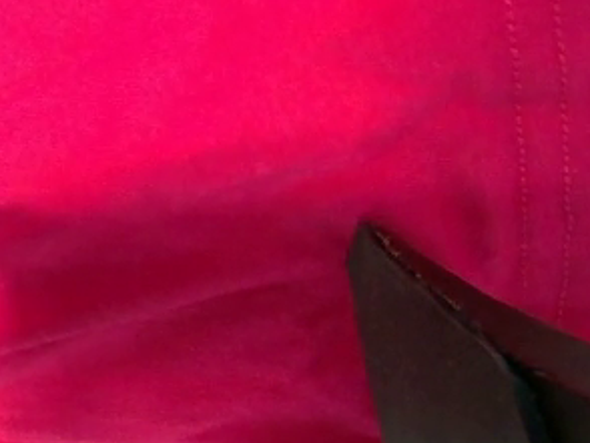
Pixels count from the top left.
Q1. closer one? the spot at pixel x=183, y=5 / the spot at pixel x=233, y=335
Tell me briefly.
A1. Going with the spot at pixel x=183, y=5.

Q2. Which is closer to the camera if you compare the spot at pixel x=171, y=81 and the spot at pixel x=494, y=435? Answer in a sentence.
A2. That's the spot at pixel x=494, y=435.

Q3. camera to the spot at pixel x=59, y=89 distance pls
Report lengths in cm. Round it. Tell me briefly.
A3. Roughly 16 centimeters from the viewpoint.

Q4. In this picture, how far from the camera is the spot at pixel x=111, y=177 in cm? Round it. Answer in a sentence.
A4. It's about 16 centimeters away.

Q5. How far is the spot at pixel x=326, y=223 from where the picture was taken in cm? Round it. Tell me briefly.
A5. Maybe 16 centimeters.

Q6. Distance from the spot at pixel x=233, y=335 to the spot at pixel x=171, y=81 in cm? Round it. Tell me briefly.
A6. Just about 6 centimeters.

